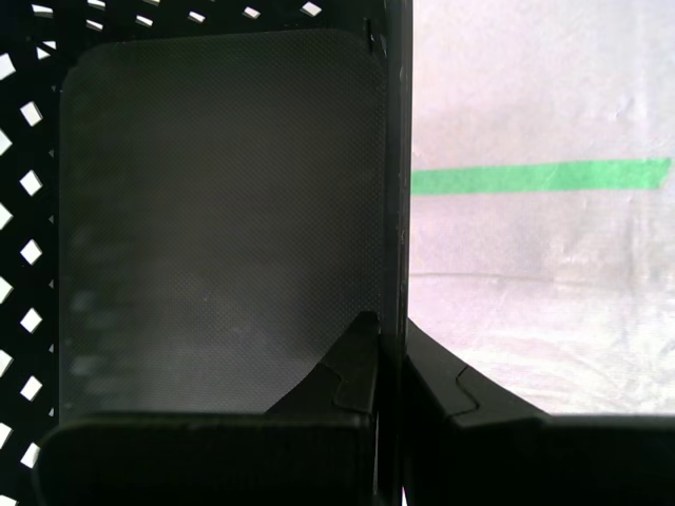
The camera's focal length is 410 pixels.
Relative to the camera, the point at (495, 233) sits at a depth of 11.2 in.
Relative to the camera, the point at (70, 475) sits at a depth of 1.4 in.
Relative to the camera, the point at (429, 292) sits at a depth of 11.7 in.
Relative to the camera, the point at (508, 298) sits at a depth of 10.9 in.
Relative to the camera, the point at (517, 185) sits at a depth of 11.1 in.
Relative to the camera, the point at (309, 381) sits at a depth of 2.6 in.
